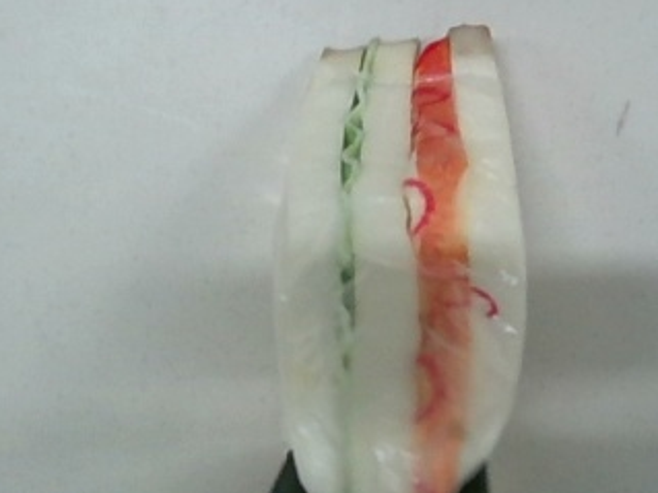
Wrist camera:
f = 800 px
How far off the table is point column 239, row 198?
0 centimetres
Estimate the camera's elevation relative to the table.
22 centimetres
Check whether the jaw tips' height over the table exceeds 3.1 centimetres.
yes
